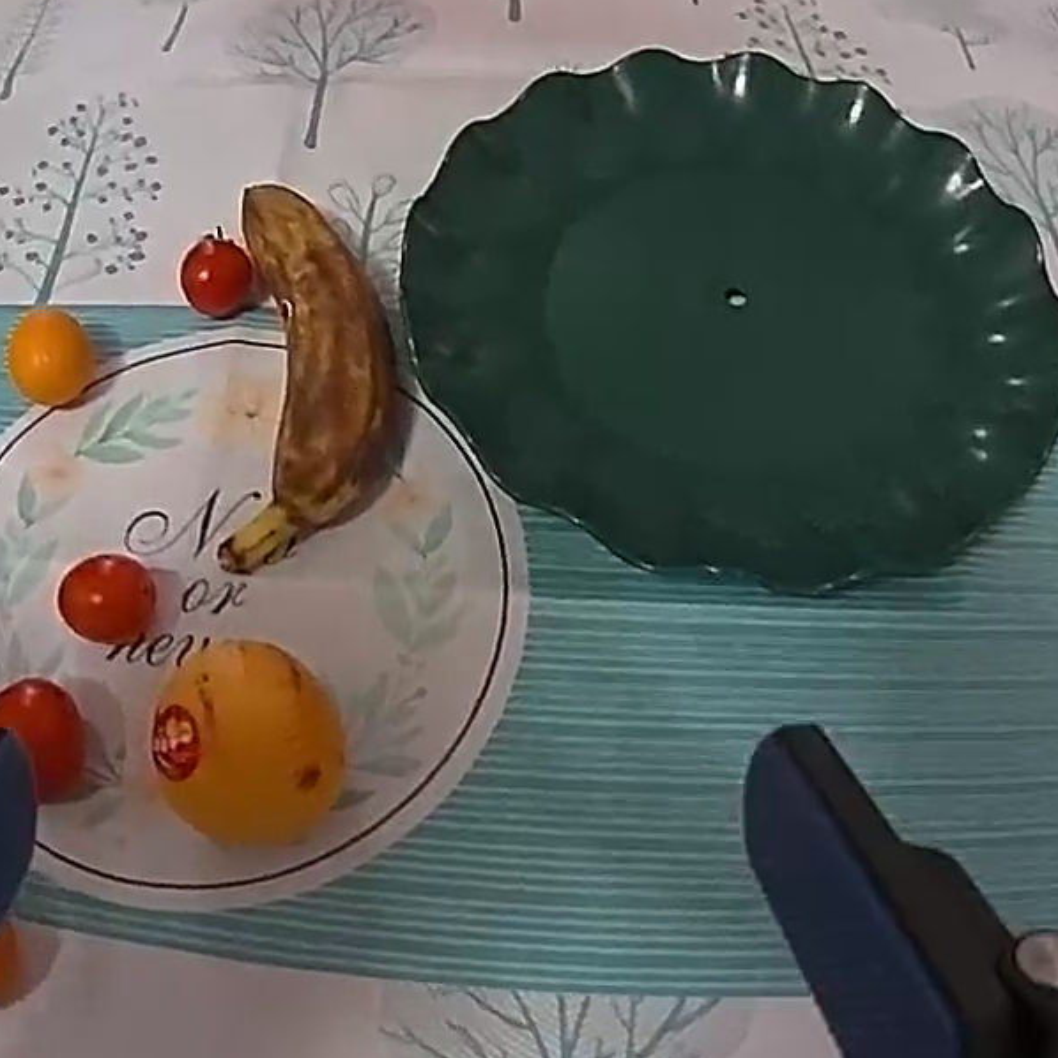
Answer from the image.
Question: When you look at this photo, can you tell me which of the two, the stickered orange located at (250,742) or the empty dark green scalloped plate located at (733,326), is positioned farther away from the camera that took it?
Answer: The empty dark green scalloped plate

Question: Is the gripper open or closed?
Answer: The gripper is open.

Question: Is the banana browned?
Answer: Yes, mostly brown.

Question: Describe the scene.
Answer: A table with a tree-patterned cloth and a teal striped mat holds a dark green scalloped plate and a round white floral piece with script lettering. A browned banana, an orange fruit with a red sticker, and several small red and orange tomato-like fruits are on the left. Dark blue and black gripper fingers reach in from the lower edges.

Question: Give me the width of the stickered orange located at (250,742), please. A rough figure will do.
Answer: 5 cm

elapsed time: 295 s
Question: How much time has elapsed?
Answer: 295 s

